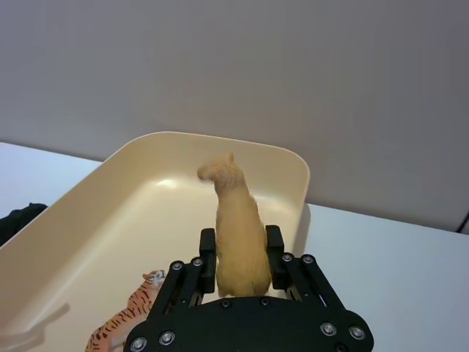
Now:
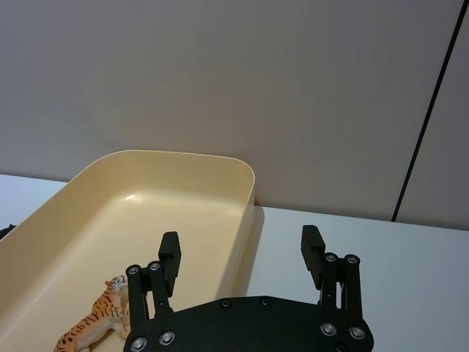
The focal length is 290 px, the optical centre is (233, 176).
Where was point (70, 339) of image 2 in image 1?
[105, 335]
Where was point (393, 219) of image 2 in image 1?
[459, 230]
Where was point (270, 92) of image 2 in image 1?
[340, 76]
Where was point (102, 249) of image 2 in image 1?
[135, 237]
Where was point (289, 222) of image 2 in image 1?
[339, 223]
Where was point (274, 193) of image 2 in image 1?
[323, 189]
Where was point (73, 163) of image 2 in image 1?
[104, 141]
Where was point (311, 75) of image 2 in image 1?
[394, 58]
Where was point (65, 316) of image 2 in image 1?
[96, 307]
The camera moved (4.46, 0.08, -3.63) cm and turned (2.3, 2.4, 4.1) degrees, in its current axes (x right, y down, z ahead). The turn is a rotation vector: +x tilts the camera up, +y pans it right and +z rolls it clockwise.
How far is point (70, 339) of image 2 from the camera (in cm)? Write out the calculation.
Match in image 1: (105, 335)
Lens distortion: small
Without the rotation = (105, 335) rotated by (-2.3, -2.4, -4.1) degrees = (100, 363)
Parallax in x = 100 - 70 = 30 px
Pixels from centre = 100 - 233 = -133 px
Depth = (focal length * move right - pixels from centre * move ahead) / parallax = (290 * 4.46 - (-133) * (-3.63)) / 30 = (1293.4 - 482.79) / 30 = 810.61 / 30 = 27.0 cm
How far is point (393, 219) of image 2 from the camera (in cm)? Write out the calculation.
Match in image 1: (459, 230)
Lens distortion: small
Without the rotation = (459, 230) rotated by (-2.3, -2.4, -4.1) degrees = (445, 225)
Parallax in x = 445 - 393 = 52 px
Pixels from centre = 445 - 233 = 212 px
Depth = (focal length * move right - pixels from centre * move ahead) / parallax = (290 * 4.46 - 212 * (-3.63)) / 52 = (1293.4 - (-769.56)) / 52 = 2062.96 / 52 = 39.7 cm
